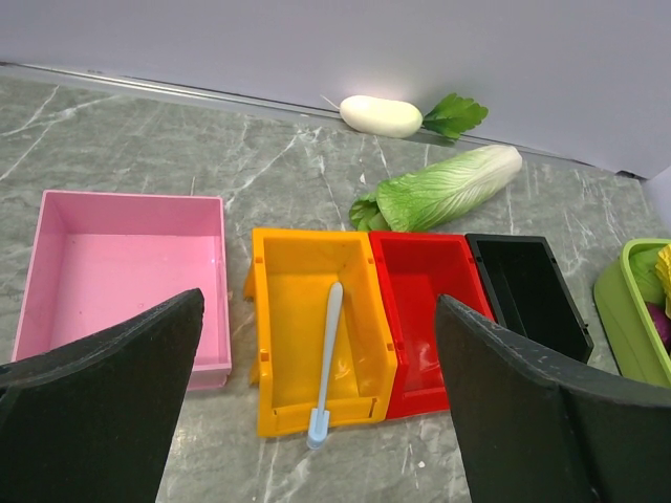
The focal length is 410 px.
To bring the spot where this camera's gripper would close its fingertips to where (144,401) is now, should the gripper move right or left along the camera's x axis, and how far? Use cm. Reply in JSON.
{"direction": "left", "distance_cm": 4.3}

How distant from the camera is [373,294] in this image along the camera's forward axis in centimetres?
39.4

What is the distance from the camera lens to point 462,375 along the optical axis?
0.379 ft

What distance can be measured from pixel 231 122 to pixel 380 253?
28.8 cm

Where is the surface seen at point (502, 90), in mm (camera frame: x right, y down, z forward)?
(261, -253, 630)

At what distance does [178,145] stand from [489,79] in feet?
1.488

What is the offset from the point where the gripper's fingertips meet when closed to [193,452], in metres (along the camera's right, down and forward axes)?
(-0.115, 0.153, 0.201)

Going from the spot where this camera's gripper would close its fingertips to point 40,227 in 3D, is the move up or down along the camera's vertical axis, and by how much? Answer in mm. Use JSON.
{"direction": "up", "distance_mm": 40}

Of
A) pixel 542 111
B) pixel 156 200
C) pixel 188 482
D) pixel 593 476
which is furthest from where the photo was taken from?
pixel 542 111

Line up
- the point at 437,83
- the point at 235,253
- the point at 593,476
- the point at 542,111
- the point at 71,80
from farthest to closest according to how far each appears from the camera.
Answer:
the point at 542,111 > the point at 437,83 > the point at 71,80 > the point at 235,253 > the point at 593,476

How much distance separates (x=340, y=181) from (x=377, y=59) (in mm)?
180

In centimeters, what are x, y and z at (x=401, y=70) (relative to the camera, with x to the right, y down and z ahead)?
(9.6, -26.3, 58.5)

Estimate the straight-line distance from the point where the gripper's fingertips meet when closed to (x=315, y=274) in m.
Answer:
0.316

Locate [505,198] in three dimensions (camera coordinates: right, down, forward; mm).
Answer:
(271, -88, 645)

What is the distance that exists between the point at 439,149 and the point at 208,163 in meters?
0.363

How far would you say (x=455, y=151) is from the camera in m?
0.667

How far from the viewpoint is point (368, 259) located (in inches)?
16.23

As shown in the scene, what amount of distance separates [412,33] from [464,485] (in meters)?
0.537

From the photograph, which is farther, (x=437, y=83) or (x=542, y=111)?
(x=542, y=111)

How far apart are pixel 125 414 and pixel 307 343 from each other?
1.105ft

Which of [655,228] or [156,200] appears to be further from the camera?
[655,228]

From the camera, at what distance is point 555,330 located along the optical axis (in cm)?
47.7

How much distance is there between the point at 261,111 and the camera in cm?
58.5

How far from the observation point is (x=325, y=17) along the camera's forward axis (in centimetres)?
50.5

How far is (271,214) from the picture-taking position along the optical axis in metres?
0.496

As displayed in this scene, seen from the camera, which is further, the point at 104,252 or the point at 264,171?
the point at 264,171

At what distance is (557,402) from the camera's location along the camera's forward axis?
67 millimetres
